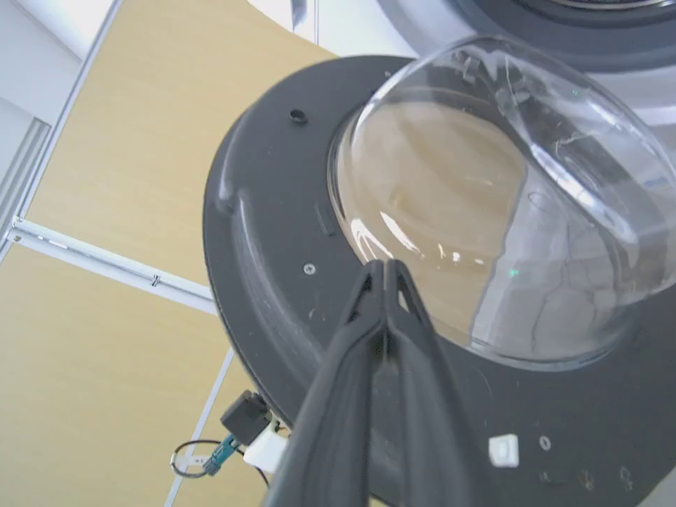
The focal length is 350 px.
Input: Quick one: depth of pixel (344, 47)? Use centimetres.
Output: approximately 49.4 cm
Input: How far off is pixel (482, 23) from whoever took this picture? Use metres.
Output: approximately 0.383 m
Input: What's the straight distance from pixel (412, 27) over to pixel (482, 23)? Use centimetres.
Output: approximately 8.7 cm
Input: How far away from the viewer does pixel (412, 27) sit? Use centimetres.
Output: approximately 42.7 cm
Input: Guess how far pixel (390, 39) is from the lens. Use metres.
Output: approximately 0.454 m
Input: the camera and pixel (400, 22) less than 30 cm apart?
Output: no
